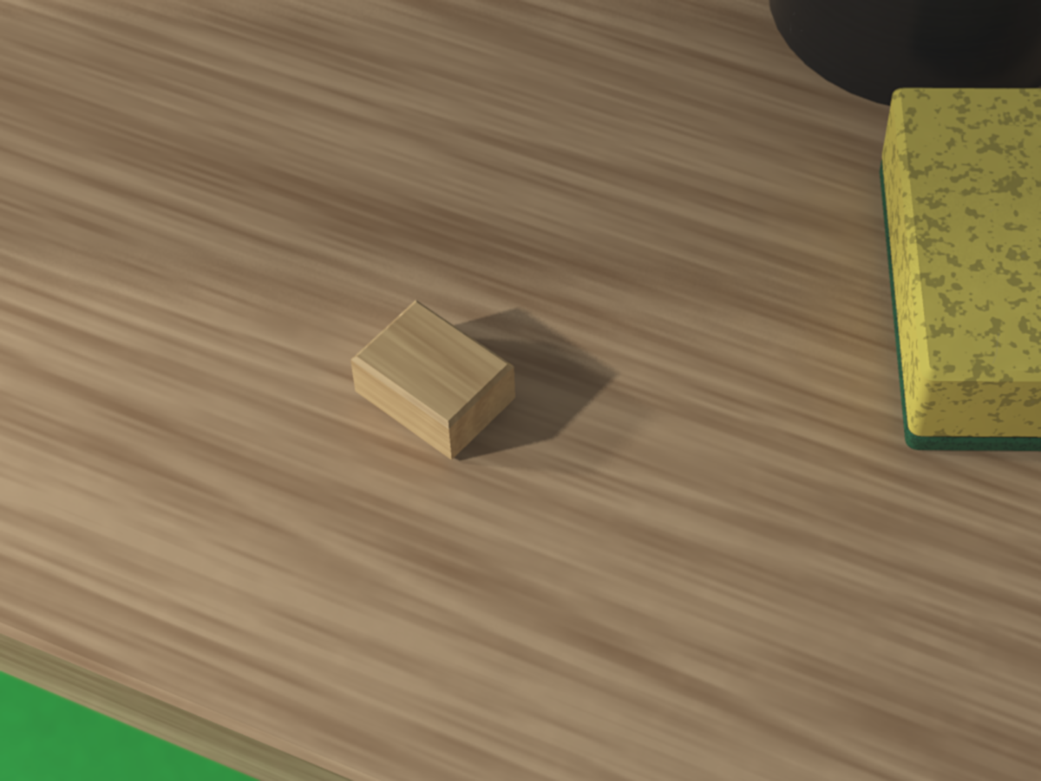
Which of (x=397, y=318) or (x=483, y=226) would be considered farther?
(x=483, y=226)

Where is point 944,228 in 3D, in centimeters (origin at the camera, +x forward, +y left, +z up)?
(57.6, -11.4, 4.3)

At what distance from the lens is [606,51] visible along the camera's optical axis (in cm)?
66.4

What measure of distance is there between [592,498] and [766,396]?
0.058 metres

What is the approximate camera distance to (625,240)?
2.038ft

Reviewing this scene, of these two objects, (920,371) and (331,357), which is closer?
(920,371)

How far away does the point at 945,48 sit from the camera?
2.049 ft

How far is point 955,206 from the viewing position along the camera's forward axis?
0.580 meters

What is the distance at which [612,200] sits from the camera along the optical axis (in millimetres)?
630

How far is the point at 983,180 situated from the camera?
1.920 ft

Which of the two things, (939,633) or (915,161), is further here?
(915,161)

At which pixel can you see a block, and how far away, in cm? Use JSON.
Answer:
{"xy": [434, 378], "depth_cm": 57.3}

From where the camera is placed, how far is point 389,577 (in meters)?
0.559

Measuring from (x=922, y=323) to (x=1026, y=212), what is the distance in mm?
48

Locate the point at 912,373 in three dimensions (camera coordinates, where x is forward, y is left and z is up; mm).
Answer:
(566, -103, 4)

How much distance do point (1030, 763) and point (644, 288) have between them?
0.568ft

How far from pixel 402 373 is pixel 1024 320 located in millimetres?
164

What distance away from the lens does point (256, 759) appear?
0.546 metres
